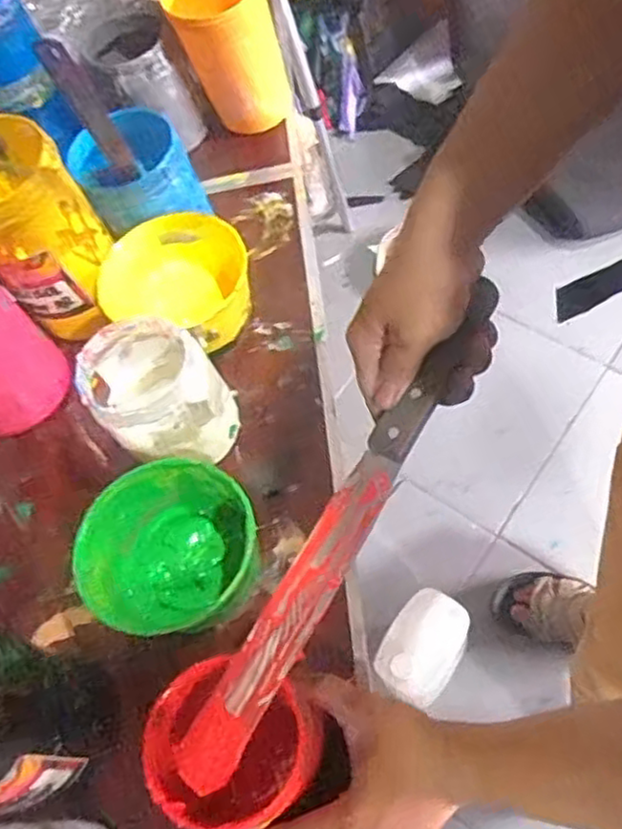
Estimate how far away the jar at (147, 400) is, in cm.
48.7
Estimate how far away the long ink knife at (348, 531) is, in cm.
38.4
